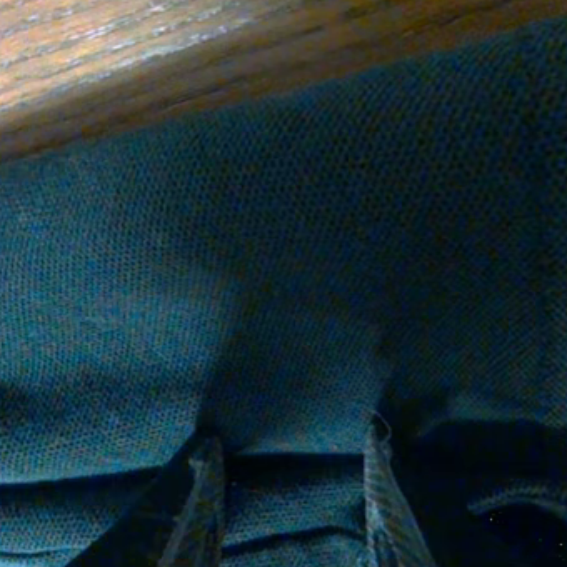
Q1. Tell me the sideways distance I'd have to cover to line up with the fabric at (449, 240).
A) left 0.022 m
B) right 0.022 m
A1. B

